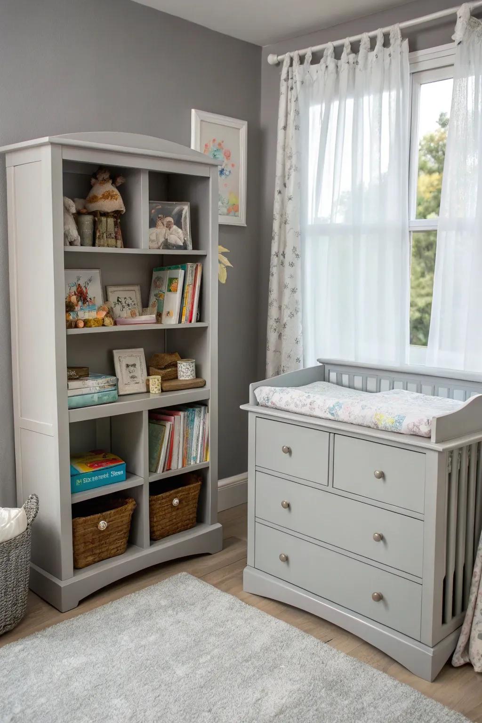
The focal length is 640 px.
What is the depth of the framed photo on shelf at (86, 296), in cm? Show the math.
Edge pixels: (84, 269), (84, 318)
Actual size ≈ 19.4 cm
Size in the image = 318 − 269 = 49 px
Distance = focal length × actual size / size in the image = 640 × 19.4 / 49 = 253.4 cm
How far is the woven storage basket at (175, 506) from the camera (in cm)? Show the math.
Edge pixels: (198, 474), (151, 540)
Actual size ≈ 35.3 cm
Size in the image = √((198 − 151)² + (540 − 474)²) = 81 px
Distance = focal length × actual size / size in the image = 640 × 35.3 / 81 = 278.9 cm
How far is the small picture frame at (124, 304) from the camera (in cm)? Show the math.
Edge pixels: (106, 300), (141, 300)
Actual size ≈ 15.0 cm
Size in the image = 141 − 106 = 35 px
Distance = focal length × actual size / size in the image = 640 × 15.0 / 35 = 274.3 cm
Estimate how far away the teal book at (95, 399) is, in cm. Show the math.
Edge pixels: (67, 403), (118, 395)
Actual size ≈ 19.5 cm
Size in the image = √((118 − 67)² + (403 − 395)²) = 52 px
Distance = focal length × actual size / size in the image = 640 × 19.5 / 52 = 240.0 cm
